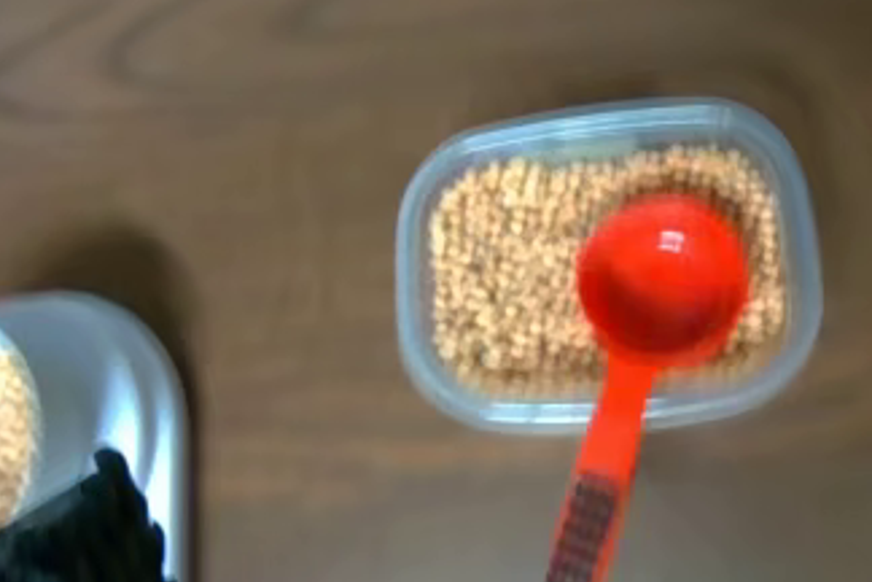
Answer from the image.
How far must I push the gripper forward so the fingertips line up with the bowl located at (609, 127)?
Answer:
25.8 centimetres
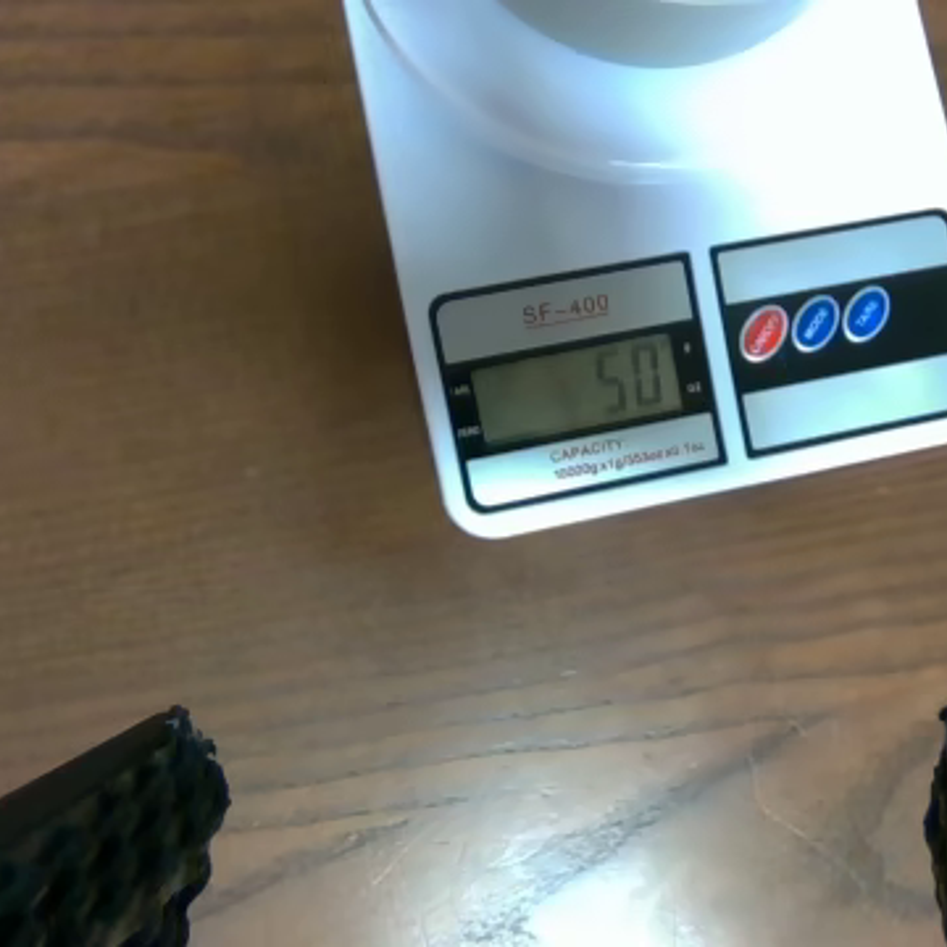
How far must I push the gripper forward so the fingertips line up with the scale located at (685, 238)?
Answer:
15.2 centimetres
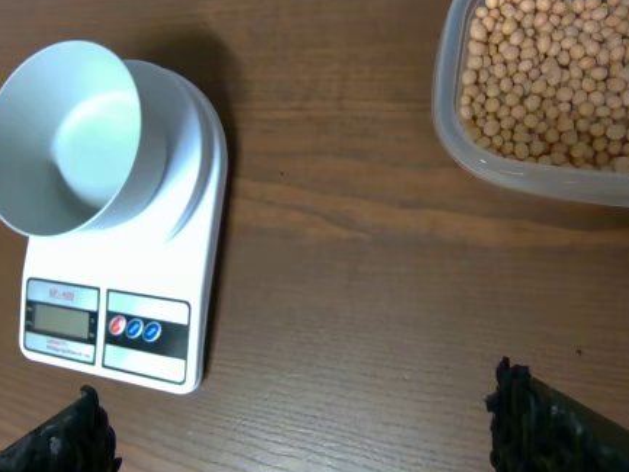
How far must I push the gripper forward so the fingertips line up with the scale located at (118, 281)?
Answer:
21.4 centimetres
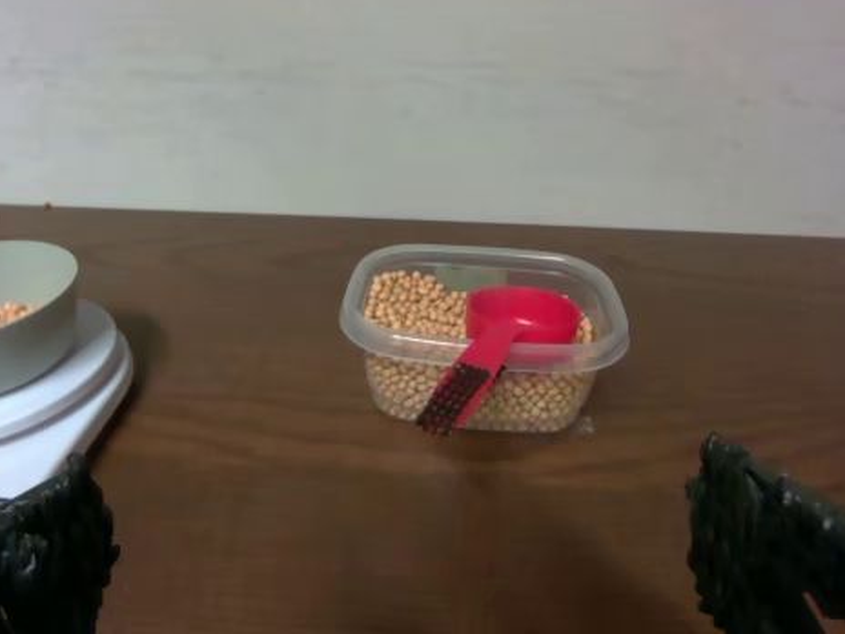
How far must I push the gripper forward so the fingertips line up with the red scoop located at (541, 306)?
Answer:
25.5 centimetres
